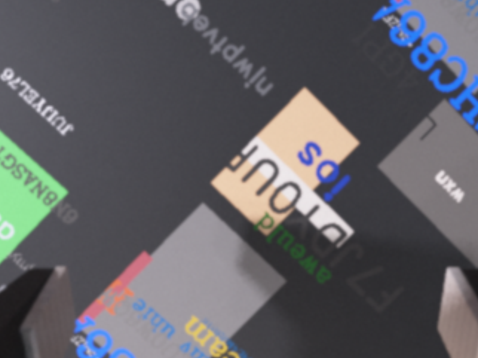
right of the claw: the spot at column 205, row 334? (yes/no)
No
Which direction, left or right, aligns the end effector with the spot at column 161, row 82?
Left
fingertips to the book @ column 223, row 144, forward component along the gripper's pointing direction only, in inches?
1.9 in
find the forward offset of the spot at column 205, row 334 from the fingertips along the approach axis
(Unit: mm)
36 mm
